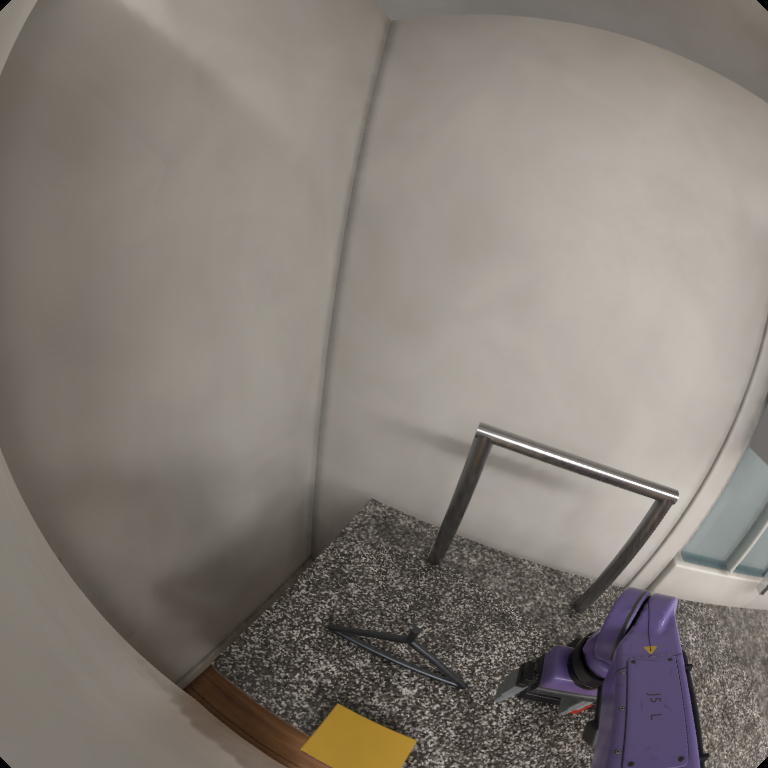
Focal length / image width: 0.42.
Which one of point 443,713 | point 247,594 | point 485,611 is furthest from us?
point 247,594

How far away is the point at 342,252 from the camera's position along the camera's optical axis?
105.7cm

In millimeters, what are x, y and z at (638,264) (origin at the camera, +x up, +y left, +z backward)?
(334, -712, -662)

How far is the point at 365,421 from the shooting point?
120.3 centimetres

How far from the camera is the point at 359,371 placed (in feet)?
3.790

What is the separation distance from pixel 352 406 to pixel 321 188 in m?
0.774

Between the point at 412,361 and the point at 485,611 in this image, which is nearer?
the point at 485,611

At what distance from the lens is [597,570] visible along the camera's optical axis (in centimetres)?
92.6

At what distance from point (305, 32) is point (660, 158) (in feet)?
3.468

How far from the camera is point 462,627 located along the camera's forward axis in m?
0.595

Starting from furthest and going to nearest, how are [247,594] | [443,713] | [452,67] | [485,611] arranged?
[247,594], [452,67], [485,611], [443,713]

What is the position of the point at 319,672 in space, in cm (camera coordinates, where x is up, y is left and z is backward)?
(-57.4, 12.8, -45.1)

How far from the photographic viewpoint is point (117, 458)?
521 mm

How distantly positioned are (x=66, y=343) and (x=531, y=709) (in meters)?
1.154

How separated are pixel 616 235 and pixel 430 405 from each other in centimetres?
79.9

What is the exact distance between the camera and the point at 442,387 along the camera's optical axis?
103.2 cm

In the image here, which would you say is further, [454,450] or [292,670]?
[454,450]

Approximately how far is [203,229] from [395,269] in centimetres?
60.4

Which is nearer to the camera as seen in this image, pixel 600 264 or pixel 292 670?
pixel 292 670

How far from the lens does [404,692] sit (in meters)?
0.432

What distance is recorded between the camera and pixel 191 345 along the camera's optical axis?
2.127ft

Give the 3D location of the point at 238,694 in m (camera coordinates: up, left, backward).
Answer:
(-1.346, 0.631, -0.828)

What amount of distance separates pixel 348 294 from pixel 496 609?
107.2cm
